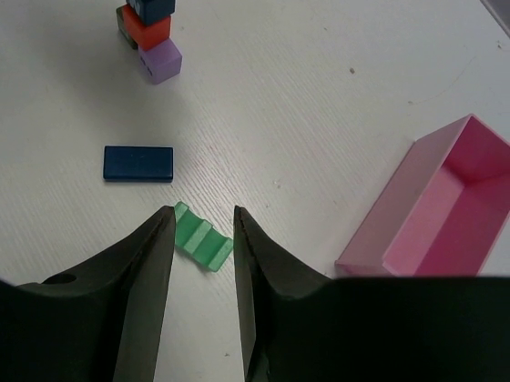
Prompt: From which side should air be blown at the blue block at x=126, y=164 to move it away from the photo's middle, right or left? Return JSON.
Response: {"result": "right"}

Prompt: For a person standing where the camera is and facing the same way, which hand, left or right, is farther from the red block at x=148, y=36? Return JSON.
Response: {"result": "right"}

